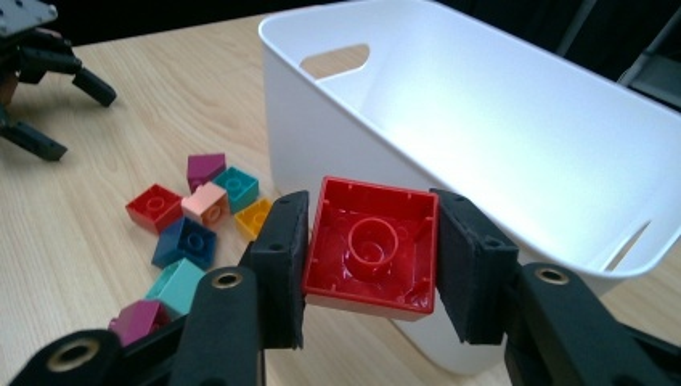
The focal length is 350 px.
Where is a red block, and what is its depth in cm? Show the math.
Location: (370, 264)
Edge pixels: (312, 240), (434, 259)
Apparent size = sqrt((434 - 312)**2 + (259 - 240)**2) = 123 px
True size ~ 3.2 cm
Distance from the camera = focal length * true size / apparent size = 350 * 3.2 / 123 = 9.1 cm
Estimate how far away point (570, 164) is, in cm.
27.2
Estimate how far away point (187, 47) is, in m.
0.507
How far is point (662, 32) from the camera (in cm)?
142.4
